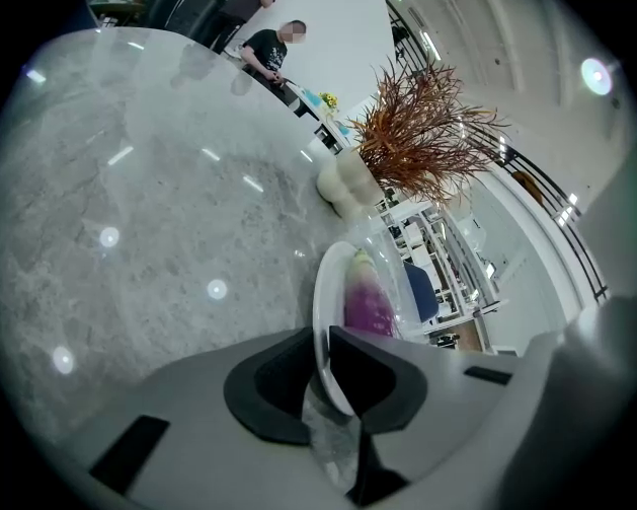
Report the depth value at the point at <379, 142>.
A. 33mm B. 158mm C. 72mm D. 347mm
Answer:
B.
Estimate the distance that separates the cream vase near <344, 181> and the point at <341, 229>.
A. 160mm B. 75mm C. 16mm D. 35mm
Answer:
B.
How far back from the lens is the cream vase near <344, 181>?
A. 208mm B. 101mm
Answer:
A.
